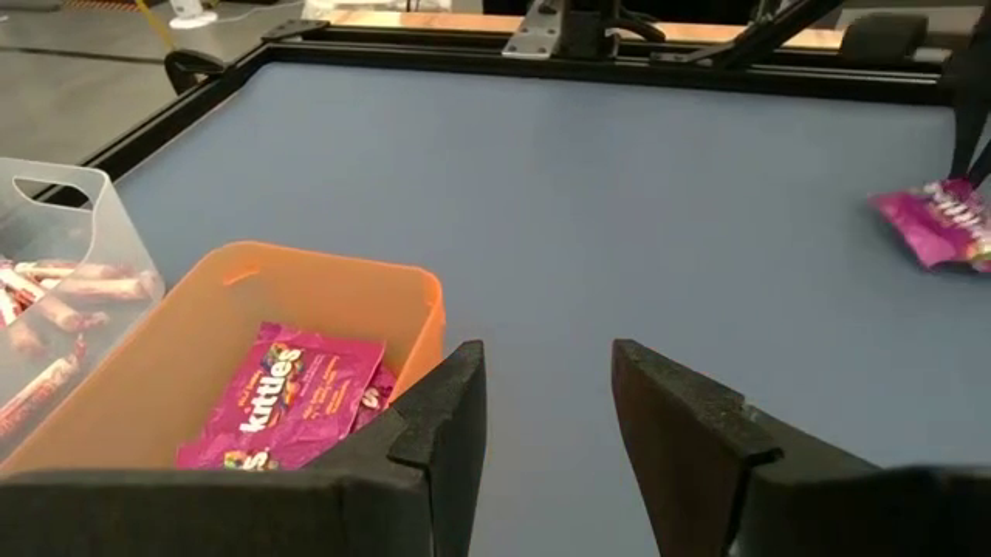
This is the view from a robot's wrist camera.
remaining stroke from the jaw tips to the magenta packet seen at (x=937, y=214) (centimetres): 22
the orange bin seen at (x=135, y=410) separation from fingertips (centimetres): 20
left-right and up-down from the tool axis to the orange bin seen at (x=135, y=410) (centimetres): left: 17 / down: 7
